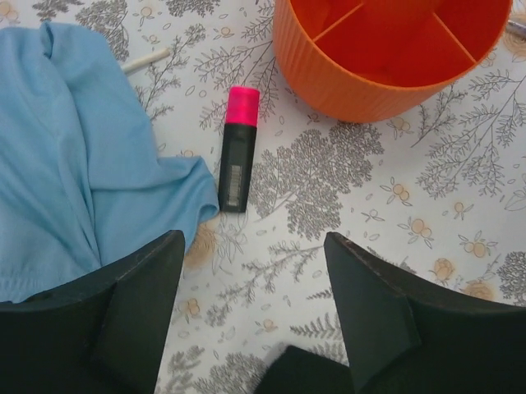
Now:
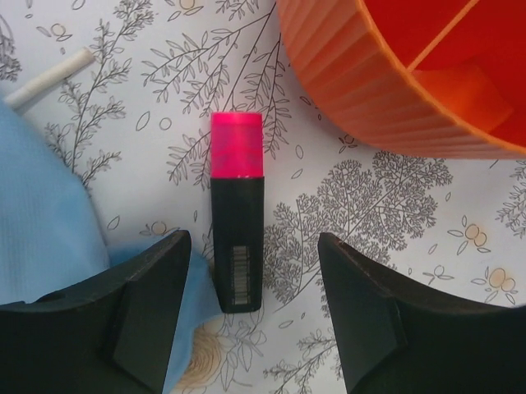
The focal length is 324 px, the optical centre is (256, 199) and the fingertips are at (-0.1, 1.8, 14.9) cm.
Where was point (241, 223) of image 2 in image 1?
[239, 151]
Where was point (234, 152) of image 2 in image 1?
[240, 109]
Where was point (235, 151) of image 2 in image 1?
[241, 108]
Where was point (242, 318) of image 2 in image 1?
[232, 222]
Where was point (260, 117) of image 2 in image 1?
[258, 93]
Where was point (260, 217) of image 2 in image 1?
[251, 153]
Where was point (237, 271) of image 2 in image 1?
[232, 182]
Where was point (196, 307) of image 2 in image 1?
[203, 202]
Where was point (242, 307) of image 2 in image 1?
[232, 208]
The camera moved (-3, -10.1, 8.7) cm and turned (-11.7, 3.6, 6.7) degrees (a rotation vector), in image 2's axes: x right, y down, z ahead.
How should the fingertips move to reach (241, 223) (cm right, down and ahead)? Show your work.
Same point in image 1: (239, 151)
Lens distortion: small
Corrected for the turn = (239, 151) rotated by (11.7, -3.6, -6.7) degrees = (207, 84)
Shift in y = 84 - 223 = -139 px
Pixels from centre = 84 - 199 = -115 px
Depth = (focal length · move down - pixels from centre · move ahead) / shift = (324 · (-10.1) - (-115) · 8.7) / (-139) = (-3272.4 - (-1000.5)) / (-139) = -2271.9 / (-139) = 16.3 cm
Right of the camera = (x - centre x) · depth / focal length = (241 - 256) · 16.3 / 324 = -0.8 cm
Down from the camera = (y - centre y) · depth / focal length = (223 - 199) · 16.3 / 324 = 1.2 cm
From the fingertips = (right, down, depth) - fingertips = (-0.8, 1.2, 16.3) - (-0.1, 1.8, 14.9) = (-0.7, -0.6, 1.4) cm
Is that point where the fingertips would close? maybe
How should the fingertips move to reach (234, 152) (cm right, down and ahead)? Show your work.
Same point in image 1: (240, 109)
Lens distortion: small
Corrected for the turn = (240, 109) rotated by (11.7, -3.6, -6.7) degrees = (202, 36)
Shift in y = 36 - 152 = -116 px
Pixels from centre = 36 - 199 = -163 px
Depth = (focal length · move down - pixels from centre · move ahead) / shift = (324 · (-10.1) - (-163) · 8.7) / (-116) = (-3272.4 - (-1418.1)) / (-116) = -1854.3 / (-116) = 16.0 cm
Right of the camera = (x - centre x) · depth / focal length = (234 - 256) · 16.0 / 324 = -1.1 cm
Down from the camera = (y - centre y) · depth / focal length = (152 - 199) · 16.0 / 324 = -2.3 cm
From the fingertips = (right, down, depth) - fingertips = (-1.1, -2.3, 16.0) - (-0.1, 1.8, 14.9) = (-1.0, -4.1, 1.1) cm
Is that point where the fingertips would close? no
